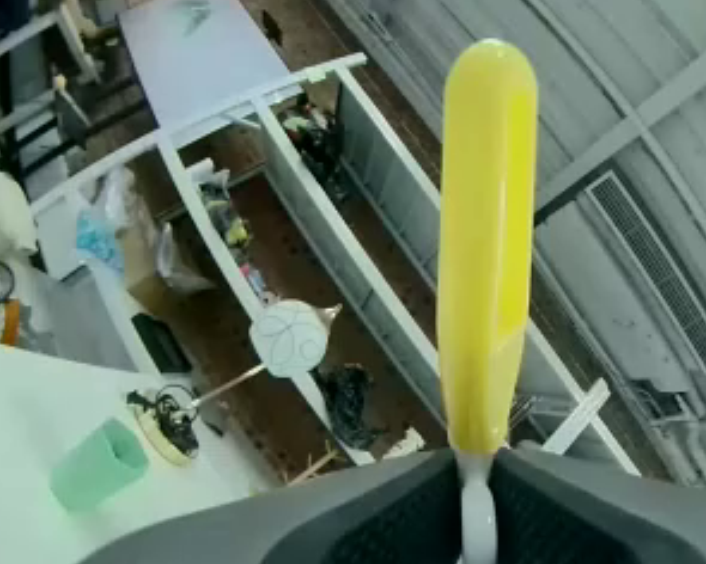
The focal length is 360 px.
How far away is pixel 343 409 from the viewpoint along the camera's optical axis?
125.7 cm

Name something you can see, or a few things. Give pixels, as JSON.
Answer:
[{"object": "brush", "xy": [489, 237]}, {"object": "green cup", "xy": [99, 467]}]

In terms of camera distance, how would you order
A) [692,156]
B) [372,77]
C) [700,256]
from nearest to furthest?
[692,156], [700,256], [372,77]

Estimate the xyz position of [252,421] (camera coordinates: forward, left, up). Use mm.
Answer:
(1846, 531, -704)

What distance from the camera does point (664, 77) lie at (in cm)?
111.6

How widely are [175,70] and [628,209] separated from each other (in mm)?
2496

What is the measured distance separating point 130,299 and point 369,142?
129.2 cm

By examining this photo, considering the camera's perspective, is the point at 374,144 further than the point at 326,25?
No

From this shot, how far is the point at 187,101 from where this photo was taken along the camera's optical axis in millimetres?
1765

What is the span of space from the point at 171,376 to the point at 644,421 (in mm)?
2786

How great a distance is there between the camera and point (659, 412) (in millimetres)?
1798

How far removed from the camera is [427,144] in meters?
2.41

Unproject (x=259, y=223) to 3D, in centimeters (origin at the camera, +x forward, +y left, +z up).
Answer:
(210.2, 53.3, 32.7)

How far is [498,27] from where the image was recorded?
5.978 ft

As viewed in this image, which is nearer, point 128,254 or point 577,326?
point 128,254

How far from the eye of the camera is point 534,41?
5.437 feet

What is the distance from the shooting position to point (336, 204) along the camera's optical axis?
150.1 cm

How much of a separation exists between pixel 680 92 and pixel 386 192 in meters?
1.53
